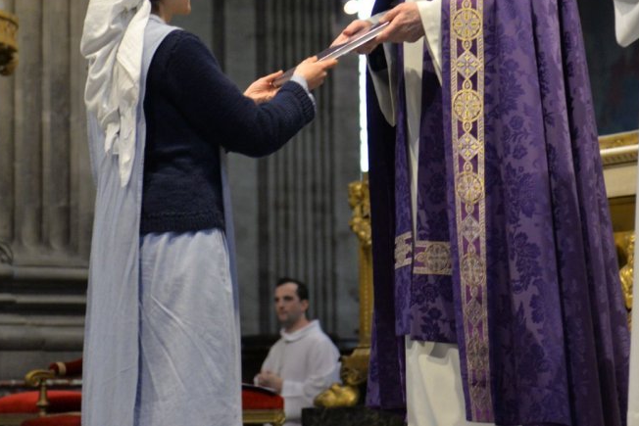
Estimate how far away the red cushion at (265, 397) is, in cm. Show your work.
Endpoints: (241, 400), (283, 399)
Actual size ≈ 17.3 cm
Size in the image = √((283 - 241)² + (400 - 399)²) = 42 px
Focal length ≈ 1720 px
Distance = focal length · actual size / size in the image = 1720 · 17.3 / 42 = 708.5 cm
